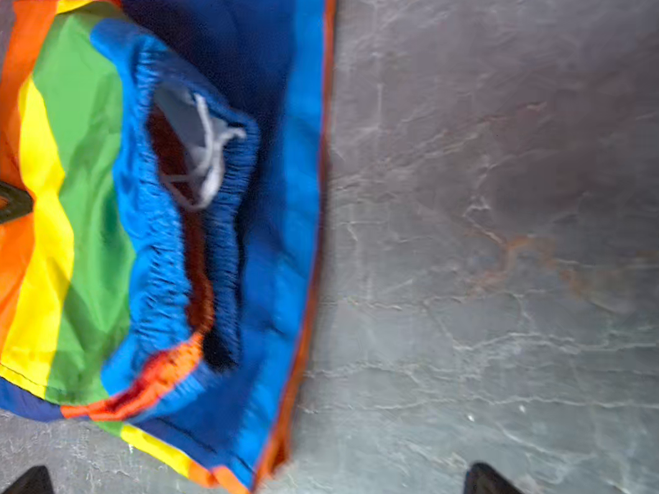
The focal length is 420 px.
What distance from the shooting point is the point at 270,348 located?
0.697 feet

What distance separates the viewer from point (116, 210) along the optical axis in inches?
8.50

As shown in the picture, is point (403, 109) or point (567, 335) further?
point (403, 109)

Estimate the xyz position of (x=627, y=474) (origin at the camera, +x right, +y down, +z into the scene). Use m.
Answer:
(0.095, 0.070, 0.158)

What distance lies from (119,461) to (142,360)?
0.341 feet

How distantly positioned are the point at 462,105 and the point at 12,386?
0.323 metres

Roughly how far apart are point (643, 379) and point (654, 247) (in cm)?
4.1

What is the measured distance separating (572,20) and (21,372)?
0.347m

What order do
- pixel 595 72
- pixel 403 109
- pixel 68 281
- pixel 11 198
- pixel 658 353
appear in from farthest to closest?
pixel 11 198
pixel 68 281
pixel 403 109
pixel 595 72
pixel 658 353

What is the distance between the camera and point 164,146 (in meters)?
0.196

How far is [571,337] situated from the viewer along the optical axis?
0.170 meters

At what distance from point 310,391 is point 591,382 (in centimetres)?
11.0

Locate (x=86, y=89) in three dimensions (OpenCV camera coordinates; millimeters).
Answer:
(-140, -85, 220)

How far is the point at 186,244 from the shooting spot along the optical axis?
0.637ft

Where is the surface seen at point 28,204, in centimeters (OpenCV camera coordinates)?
(-21.6, -2.9, 26.8)

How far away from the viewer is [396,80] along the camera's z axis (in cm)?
21.5

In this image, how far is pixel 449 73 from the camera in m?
0.205

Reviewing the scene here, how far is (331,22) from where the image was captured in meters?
0.235

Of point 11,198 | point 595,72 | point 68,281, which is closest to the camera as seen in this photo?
point 595,72

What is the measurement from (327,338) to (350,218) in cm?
5.7

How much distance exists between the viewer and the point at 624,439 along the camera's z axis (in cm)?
15.9

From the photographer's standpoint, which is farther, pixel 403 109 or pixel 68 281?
pixel 68 281

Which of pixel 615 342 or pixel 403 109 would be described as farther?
pixel 403 109
